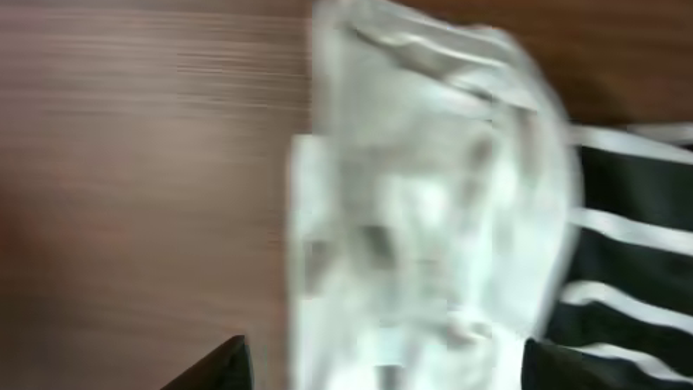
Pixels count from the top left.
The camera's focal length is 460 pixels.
1. How should I move, left or right, to get my gripper in line with the white cloth at column 430, row 221?
right
2. Robot, how far forward along the gripper's pointing direction is the white cloth at column 430, row 221 from your fingertips (inches)?
4.1 in
